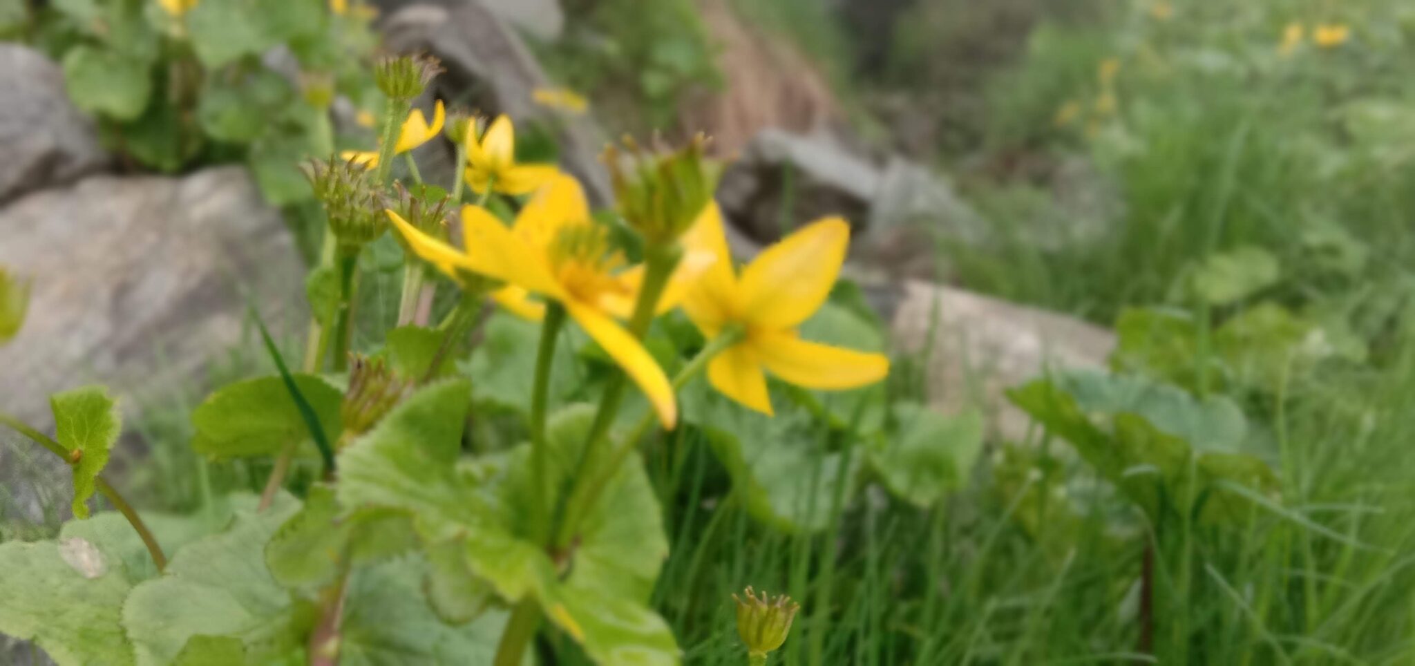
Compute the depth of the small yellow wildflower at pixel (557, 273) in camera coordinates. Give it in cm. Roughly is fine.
20
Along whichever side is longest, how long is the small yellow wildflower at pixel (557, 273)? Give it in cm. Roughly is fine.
5
